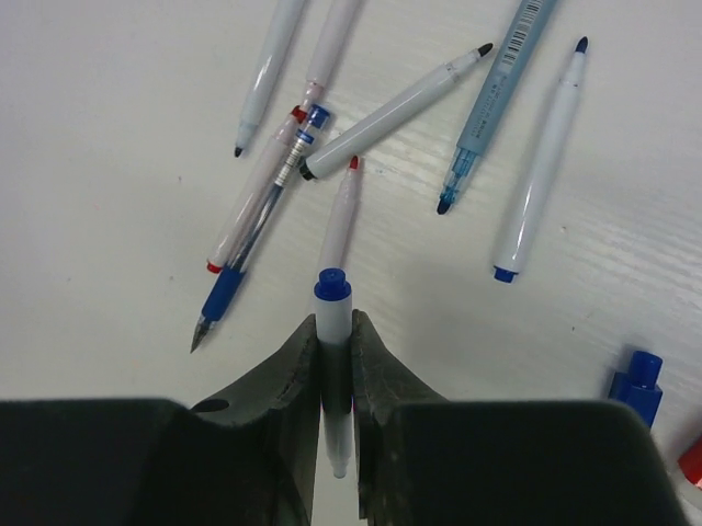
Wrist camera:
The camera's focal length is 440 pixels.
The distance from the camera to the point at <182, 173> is 21.3 cm.
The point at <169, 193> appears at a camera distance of 21.8 cm.
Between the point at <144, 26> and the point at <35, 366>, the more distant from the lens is the point at <35, 366>.
